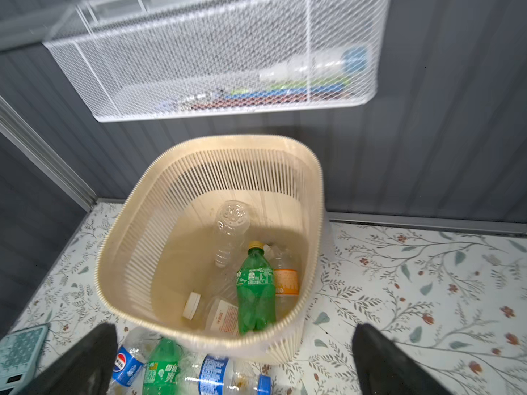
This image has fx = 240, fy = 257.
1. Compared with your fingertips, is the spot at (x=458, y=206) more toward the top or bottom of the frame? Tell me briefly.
The spot at (x=458, y=206) is nearer the top of the frame than the fingertips.
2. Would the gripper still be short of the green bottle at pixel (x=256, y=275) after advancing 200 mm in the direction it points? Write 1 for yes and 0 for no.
1
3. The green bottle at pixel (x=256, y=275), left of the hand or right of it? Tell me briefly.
Right, as far as I can tell.
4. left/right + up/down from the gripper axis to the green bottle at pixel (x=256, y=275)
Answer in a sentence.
The gripper should go 38 mm right and 206 mm down.
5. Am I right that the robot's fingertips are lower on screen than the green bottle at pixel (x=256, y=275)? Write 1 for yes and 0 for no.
1.
